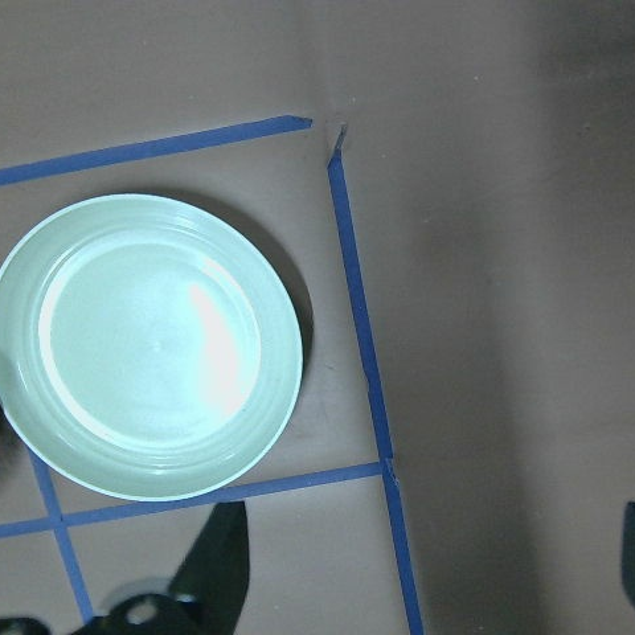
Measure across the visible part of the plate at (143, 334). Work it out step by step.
Physical size ≈ 20.2 cm
Opposite edges: (142, 195), (142, 499)
Size in the image = 499 - 195 = 304 px
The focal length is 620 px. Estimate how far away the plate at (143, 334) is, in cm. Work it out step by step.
Distance = focal length * physical size / size in the image = 620 * 20.2 / 304 = 41.2 cm
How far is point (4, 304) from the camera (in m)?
0.384
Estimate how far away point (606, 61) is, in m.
0.376
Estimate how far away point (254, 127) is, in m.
0.381
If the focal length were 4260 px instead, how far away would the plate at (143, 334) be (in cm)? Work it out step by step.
Distance = focal length * physical size / size in the image = 4260 * 20.2 / 304 = 283.1 cm
